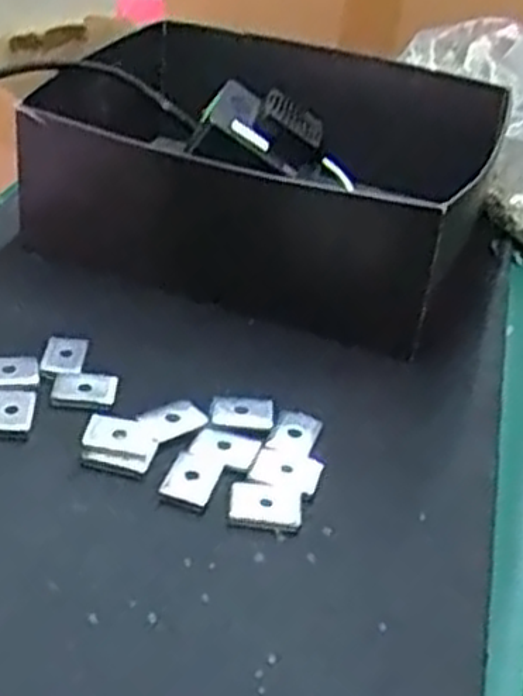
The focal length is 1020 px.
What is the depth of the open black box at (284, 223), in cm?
61.0
